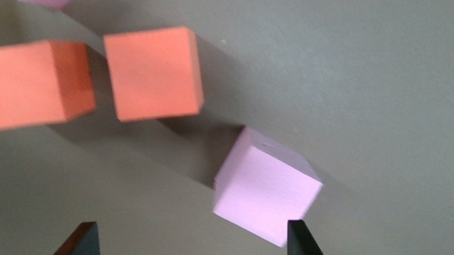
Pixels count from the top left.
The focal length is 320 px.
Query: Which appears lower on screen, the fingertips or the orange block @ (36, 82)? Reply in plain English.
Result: In the picture, the fingertips appear lower than the orange block @ (36, 82).
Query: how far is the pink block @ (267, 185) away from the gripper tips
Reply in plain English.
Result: About 3.5 inches straight-line.
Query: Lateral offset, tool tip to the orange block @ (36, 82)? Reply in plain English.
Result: 4.7 inches to the left.
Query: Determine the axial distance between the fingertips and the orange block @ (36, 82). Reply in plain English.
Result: The orange block @ (36, 82) is 3.2 inches ahead.
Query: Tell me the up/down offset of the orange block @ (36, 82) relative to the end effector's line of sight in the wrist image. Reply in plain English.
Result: Around 2.8 inches up, I think.
